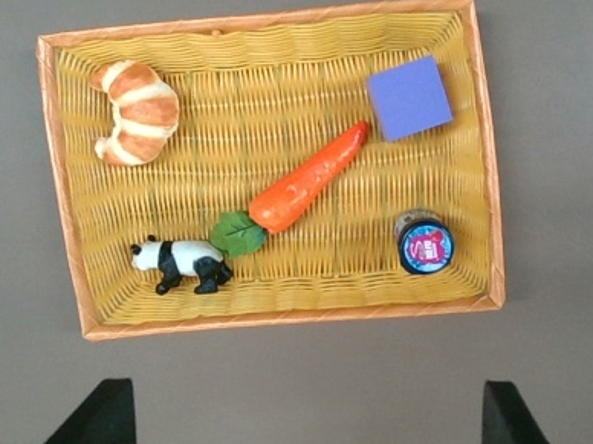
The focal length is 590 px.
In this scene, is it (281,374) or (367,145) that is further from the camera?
(281,374)

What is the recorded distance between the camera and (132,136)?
560 millimetres

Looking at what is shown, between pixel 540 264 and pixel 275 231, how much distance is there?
0.879 ft

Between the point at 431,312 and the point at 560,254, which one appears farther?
the point at 560,254

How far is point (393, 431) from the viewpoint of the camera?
0.621 metres

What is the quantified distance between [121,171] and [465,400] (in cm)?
42.1

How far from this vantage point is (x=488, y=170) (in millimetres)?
514

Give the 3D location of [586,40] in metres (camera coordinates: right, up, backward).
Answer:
(0.283, 0.178, -0.549)

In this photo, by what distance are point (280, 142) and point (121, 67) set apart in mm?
163

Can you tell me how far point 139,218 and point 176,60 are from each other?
16.4cm

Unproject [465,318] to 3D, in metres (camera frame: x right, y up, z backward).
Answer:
(0.173, -0.098, -0.598)

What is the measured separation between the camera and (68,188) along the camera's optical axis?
0.566 m

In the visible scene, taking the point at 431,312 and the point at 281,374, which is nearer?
the point at 431,312

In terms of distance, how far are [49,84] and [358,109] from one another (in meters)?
0.285

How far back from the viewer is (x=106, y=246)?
599mm

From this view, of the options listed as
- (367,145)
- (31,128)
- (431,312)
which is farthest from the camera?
(31,128)

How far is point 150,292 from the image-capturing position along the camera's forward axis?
61.3 centimetres

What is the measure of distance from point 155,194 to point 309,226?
0.520ft

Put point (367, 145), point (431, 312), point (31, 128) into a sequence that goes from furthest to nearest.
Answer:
point (31, 128)
point (367, 145)
point (431, 312)

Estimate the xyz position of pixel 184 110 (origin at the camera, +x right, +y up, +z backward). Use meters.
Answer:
(-0.110, 0.111, -0.592)

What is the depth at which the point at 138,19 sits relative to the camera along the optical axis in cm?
59.1

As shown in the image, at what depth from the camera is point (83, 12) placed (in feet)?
1.954

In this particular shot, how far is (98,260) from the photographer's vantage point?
593 mm
